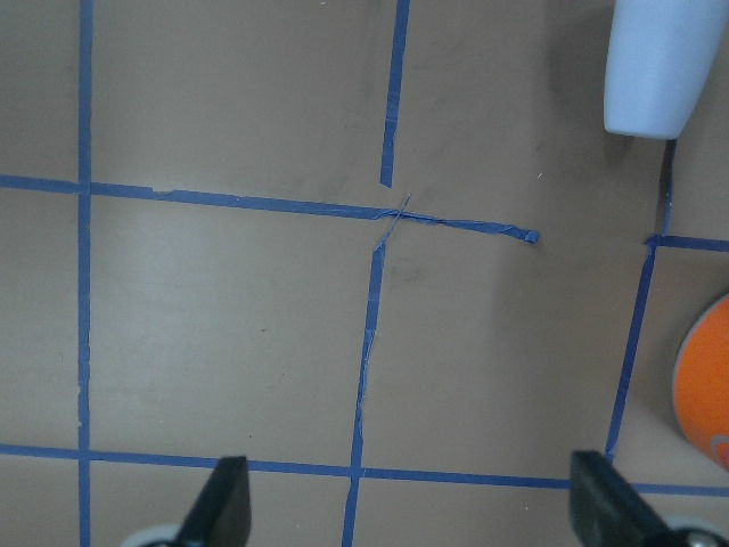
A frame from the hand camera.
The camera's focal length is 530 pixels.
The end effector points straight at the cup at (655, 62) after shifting 187 millimeters right and 184 millimeters up.
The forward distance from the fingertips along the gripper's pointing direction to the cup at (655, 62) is 229 millimeters.
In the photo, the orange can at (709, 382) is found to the right of the gripper.
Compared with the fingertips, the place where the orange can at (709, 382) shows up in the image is higher.
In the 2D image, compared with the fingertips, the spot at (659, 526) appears lower.
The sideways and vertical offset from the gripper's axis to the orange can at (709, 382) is 258 millimeters right and 54 millimeters down.
